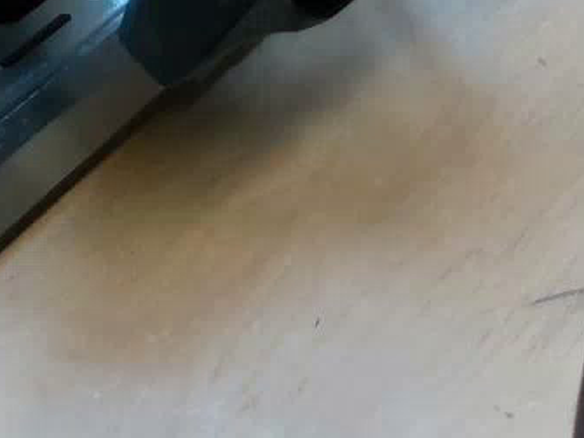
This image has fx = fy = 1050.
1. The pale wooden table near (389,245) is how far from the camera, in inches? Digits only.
16.3
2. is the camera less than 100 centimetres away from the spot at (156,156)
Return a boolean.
True
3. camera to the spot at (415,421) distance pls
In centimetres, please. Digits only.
36.9
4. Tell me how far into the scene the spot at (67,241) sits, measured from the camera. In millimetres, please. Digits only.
397
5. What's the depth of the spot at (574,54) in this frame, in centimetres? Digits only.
49.5
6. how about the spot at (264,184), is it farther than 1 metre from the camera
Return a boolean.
False
